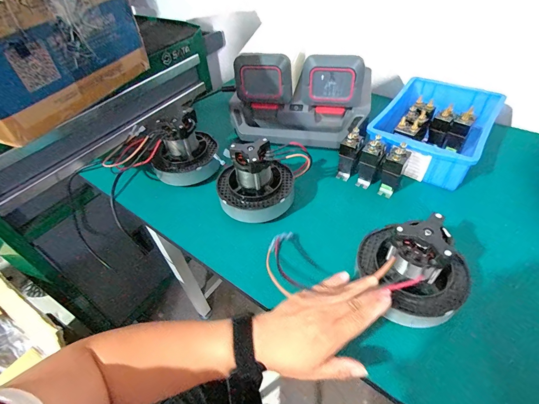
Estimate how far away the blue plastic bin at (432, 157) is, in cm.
56.4
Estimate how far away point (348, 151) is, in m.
0.514
